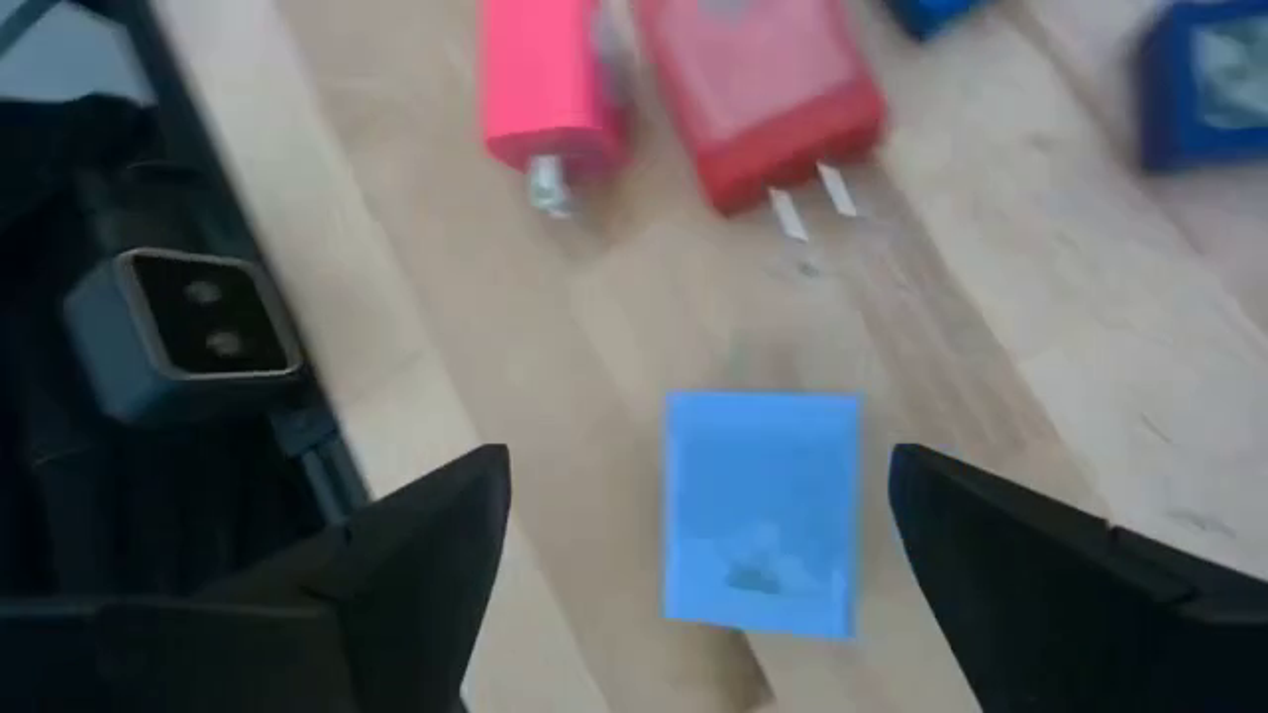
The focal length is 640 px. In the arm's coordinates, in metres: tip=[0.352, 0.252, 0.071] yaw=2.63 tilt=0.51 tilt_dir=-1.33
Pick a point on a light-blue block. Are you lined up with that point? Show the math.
Light-blue block: pixel (759, 446)
Where the gripper would land: (743, 442)
Gap right in the picture ≈ 0.004 m
Gap up in the picture ≈ 0.000 m
Picture right, in the arm's axes = (cos(yaw), sin(yaw)) = (cos(2.63), sin(2.63)) = (-0.872, 0.490)
Picture up, in the arm's axes = (-sin(yaw), cos(yaw)) = (-0.490, -0.872)
Move = gap right × picture right + gap up × picture up = 0.004 × (-0.872, 0.490) + 0.000 × (-0.490, -0.872) = (-0.003, 0.002) m
Target = tip + move = (0.352, 0.252) + (-0.003, 0.002) = (0.349, 0.254) m
Length of the move = √((-0.003)² + 0.002²) = 0.004 m
Lined up (within 0.02 m)? 0.004 < 0.02, so yes
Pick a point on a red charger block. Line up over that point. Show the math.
Red charger block: pixel (763, 76)
Where the gripper would land: (743, 442)
Gap right in the picture ≈ 0.004 m
Gap up in the picture ≈ 0.083 m
Picture right, in the arm's axes = (cos(yaw), sin(yaw)) = (cos(2.63), sin(2.63)) = (-0.872, 0.490)
Picture up, in the arm's axes = (-sin(yaw), cos(yaw)) = (-0.490, -0.872)
Move = gap right × picture right + gap up × picture up = 0.004 × (-0.872, 0.490) + 0.083 × (-0.490, -0.872) = (-0.044, -0.070) m
Target = tip + move = (0.352, 0.252) + (-0.044, -0.070) = (0.308, 0.182) m
Length of the move = √((-0.044)² + (-0.070)²) = 0.083 m
Lined up before moving (within 0.02 m)? 0.083 ≥ 0.02, so no
